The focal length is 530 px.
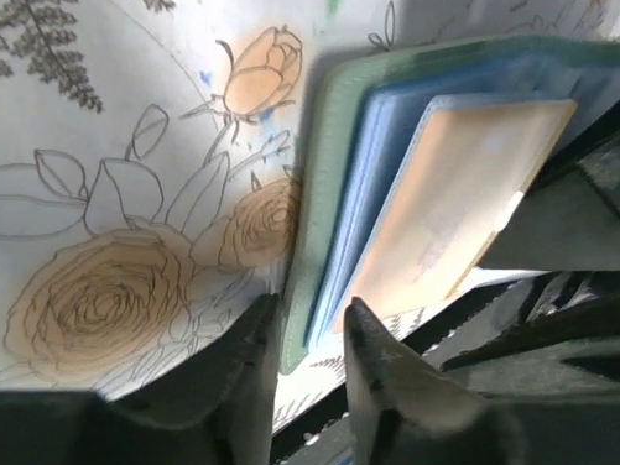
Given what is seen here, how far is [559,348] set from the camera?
126 mm

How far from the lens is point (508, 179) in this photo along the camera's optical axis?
158 millimetres

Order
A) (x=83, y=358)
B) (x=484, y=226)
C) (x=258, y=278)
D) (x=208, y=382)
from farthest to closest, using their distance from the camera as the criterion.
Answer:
(x=484, y=226), (x=258, y=278), (x=83, y=358), (x=208, y=382)

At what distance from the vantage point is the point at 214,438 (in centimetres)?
6.0

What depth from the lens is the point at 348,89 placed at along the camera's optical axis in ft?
0.379

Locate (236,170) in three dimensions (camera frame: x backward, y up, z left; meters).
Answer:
(-0.113, 0.013, 0.015)

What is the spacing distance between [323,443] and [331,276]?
0.460 ft

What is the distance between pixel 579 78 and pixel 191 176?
0.385 ft

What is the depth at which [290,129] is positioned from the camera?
116mm

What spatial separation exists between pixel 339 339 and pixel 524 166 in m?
0.090

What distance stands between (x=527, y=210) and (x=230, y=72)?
4.60 inches

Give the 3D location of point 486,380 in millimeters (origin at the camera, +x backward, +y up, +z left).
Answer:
(-142, -40, -48)

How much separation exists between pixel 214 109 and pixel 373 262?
0.078 m

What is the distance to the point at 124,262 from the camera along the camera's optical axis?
107mm

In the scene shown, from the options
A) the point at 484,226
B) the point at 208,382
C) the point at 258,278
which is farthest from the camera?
the point at 484,226

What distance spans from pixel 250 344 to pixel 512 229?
0.372 ft

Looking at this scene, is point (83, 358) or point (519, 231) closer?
point (83, 358)

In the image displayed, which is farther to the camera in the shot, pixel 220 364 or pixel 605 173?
pixel 605 173

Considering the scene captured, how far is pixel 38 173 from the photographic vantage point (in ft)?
0.277

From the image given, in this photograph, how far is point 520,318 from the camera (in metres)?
0.378

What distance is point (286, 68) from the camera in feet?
0.347

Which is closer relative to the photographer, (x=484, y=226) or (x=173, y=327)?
(x=173, y=327)

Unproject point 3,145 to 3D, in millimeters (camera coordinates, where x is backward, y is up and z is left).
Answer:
(-78, 13, 45)
